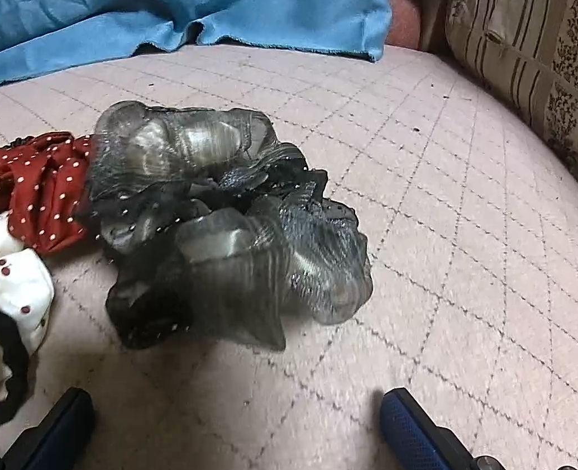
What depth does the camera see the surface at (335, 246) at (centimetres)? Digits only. 9.4
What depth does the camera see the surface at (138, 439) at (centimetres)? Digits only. 8.7
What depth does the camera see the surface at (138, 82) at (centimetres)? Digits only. 26.0
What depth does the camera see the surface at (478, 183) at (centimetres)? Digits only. 21.4
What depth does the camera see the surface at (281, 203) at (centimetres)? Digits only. 9.8
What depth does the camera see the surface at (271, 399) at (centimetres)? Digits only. 10.4
